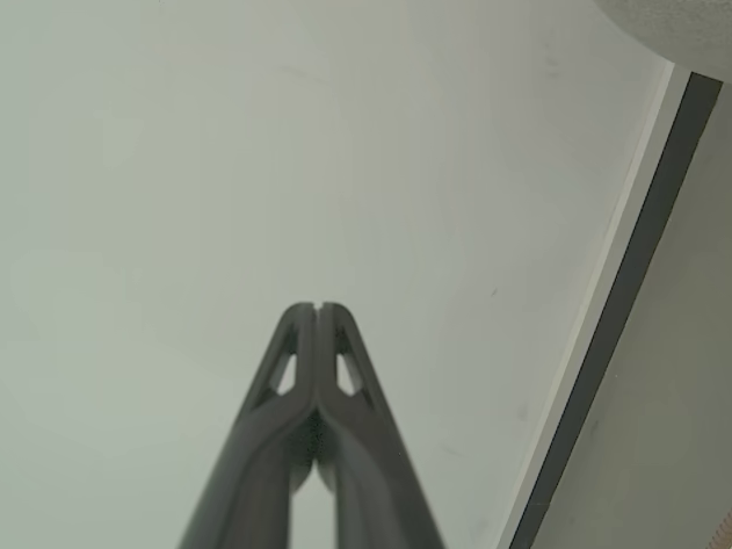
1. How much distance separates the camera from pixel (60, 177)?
607 millimeters
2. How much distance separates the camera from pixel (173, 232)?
657 millimeters
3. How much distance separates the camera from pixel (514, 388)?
840 millimeters
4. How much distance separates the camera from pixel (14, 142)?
582 millimeters
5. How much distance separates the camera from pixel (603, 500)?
828 millimeters
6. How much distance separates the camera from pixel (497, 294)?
759 millimeters
